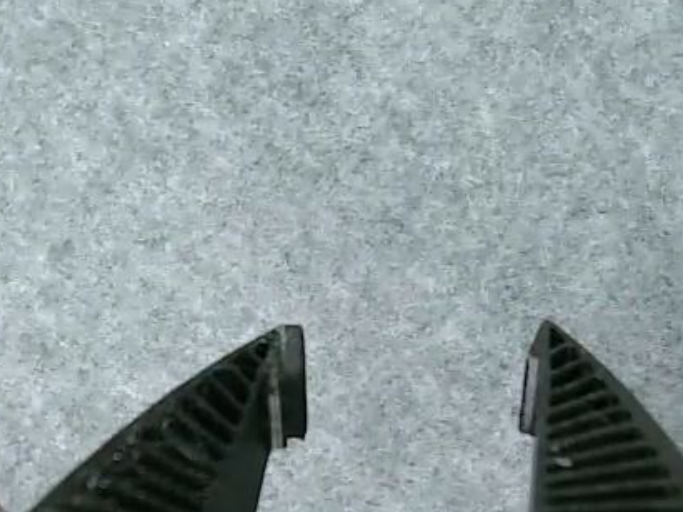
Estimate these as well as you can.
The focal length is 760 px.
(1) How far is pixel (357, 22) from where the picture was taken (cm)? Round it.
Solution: 24
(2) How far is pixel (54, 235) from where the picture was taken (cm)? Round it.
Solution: 26
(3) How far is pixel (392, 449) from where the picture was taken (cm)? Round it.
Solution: 25
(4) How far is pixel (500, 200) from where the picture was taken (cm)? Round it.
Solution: 24
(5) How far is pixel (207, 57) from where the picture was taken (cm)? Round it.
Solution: 25
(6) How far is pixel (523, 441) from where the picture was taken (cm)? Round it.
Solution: 24
